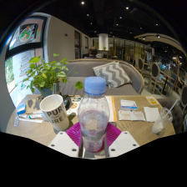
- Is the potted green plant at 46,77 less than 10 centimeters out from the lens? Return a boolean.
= false
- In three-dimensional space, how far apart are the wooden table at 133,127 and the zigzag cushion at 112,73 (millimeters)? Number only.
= 889
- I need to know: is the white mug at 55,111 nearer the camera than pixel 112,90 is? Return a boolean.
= true
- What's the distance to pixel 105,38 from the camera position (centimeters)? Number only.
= 375.9
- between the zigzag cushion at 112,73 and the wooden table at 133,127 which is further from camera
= zigzag cushion
